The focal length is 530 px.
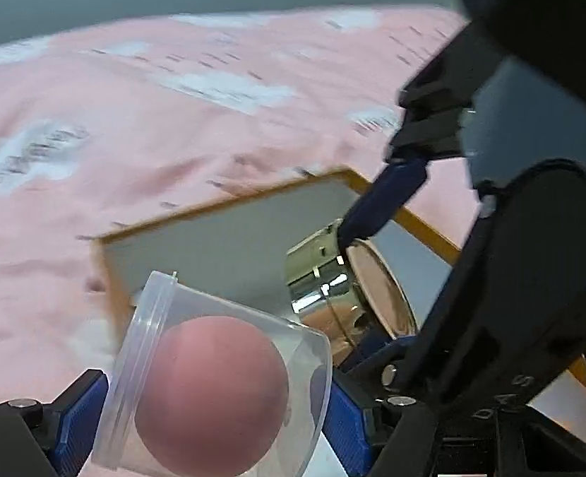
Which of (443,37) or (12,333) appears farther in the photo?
(443,37)

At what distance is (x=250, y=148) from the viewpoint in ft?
2.07

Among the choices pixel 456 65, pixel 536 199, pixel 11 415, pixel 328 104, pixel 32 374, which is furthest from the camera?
pixel 328 104

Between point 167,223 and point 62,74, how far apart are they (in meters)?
0.48

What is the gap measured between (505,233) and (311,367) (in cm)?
6.0

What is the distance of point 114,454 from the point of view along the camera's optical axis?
0.12 m

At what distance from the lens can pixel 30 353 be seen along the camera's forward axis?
34.3cm

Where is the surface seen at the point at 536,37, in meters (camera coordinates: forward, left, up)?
(0.072, -0.040, 0.032)

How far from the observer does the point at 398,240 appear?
1.293ft

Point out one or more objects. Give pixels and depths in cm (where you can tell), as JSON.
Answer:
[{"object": "clear plastic cup", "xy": [214, 398]}, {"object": "tray", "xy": [214, 235], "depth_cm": 37.2}, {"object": "gold jar", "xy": [337, 281], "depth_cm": 19.2}]

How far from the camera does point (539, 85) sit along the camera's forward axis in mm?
118

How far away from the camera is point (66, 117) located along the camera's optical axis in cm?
62.5

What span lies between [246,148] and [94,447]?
54.5 cm

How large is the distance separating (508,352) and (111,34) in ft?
4.00

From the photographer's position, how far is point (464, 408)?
4.44 inches

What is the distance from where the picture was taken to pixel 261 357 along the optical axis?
0.13 metres

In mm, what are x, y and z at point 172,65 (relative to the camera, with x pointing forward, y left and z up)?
(883, 209, 313)

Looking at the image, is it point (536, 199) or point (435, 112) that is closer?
point (536, 199)
